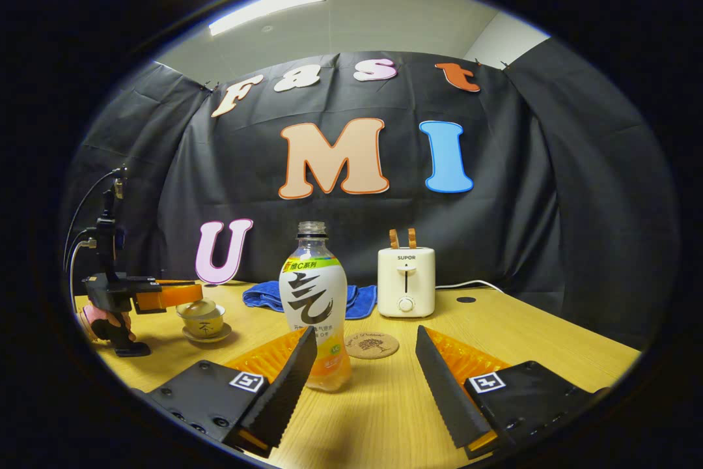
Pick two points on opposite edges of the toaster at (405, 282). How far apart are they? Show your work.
True span ≈ 13.0 cm
Edge pixels: (377, 282), (434, 282)
Span in the image = 434 − 377 = 57 px
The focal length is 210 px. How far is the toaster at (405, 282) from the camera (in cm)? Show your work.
Depth = focal length × true span / span in the image = 210 × 13.0 / 57 = 47.9 cm
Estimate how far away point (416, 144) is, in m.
0.76
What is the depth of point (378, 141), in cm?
76.2
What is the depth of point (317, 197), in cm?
75.6
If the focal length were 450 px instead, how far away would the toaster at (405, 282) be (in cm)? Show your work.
Depth = focal length × true span / span in the image = 450 × 13.0 / 57 = 102.6 cm
